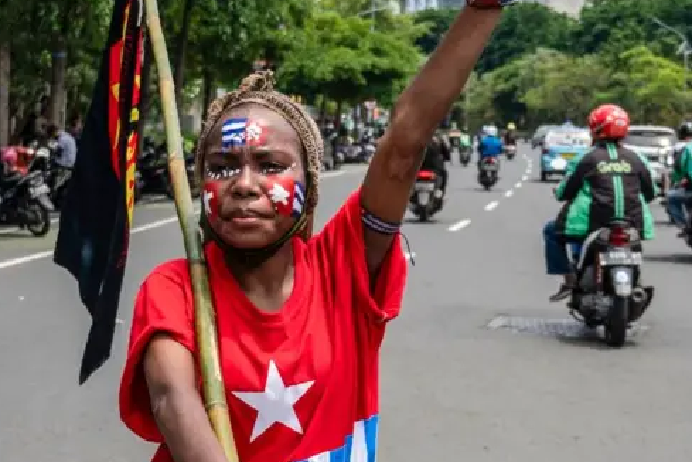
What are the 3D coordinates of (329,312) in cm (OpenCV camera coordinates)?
(-3, 13, 275)

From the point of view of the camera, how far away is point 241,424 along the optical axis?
2640mm

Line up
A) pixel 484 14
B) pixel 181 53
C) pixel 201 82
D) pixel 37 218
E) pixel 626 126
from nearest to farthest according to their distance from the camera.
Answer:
pixel 484 14 < pixel 626 126 < pixel 37 218 < pixel 181 53 < pixel 201 82

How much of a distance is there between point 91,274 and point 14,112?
3950cm

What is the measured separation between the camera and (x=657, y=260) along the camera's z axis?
1801cm

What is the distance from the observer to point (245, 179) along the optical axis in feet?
8.79

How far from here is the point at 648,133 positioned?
117 ft

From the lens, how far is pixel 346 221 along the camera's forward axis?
109 inches

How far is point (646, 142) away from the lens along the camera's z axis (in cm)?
3510

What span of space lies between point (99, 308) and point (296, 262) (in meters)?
0.38

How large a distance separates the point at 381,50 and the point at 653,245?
3793cm

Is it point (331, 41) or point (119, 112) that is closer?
point (119, 112)

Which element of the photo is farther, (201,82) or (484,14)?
(201,82)

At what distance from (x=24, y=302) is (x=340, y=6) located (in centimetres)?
5865

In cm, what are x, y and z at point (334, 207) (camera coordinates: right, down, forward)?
(-18, -37, 2728)

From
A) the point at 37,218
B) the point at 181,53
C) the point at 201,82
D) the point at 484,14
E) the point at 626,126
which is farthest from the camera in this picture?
the point at 201,82

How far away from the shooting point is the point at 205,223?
2751mm

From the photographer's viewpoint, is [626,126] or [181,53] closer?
[626,126]

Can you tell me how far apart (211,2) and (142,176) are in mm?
4913

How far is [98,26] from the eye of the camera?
964 inches

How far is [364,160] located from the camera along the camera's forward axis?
192ft

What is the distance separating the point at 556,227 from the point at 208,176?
926 centimetres

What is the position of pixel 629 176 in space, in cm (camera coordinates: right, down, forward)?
(184, -35, 1138)
